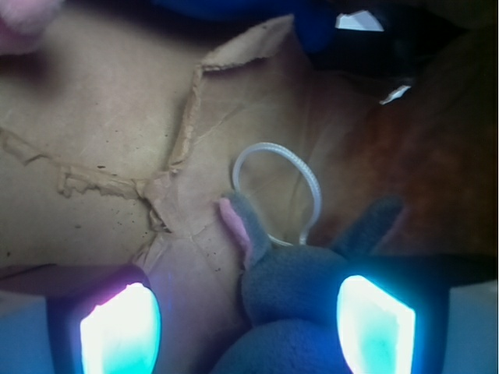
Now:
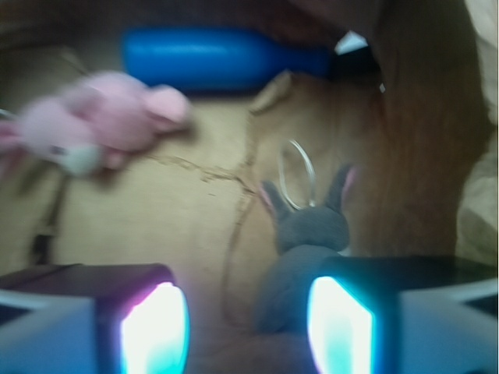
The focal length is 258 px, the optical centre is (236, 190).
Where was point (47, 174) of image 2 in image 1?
out of view
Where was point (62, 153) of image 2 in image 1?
out of view
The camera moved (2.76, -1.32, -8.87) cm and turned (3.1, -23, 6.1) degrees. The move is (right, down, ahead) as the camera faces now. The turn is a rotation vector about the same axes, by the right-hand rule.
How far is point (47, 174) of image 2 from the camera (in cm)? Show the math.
In image 1: out of view, so can't triangulate
Depth: about 16.0 cm
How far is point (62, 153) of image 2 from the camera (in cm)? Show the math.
In image 1: out of view, so can't triangulate
Depth: about 13.0 cm
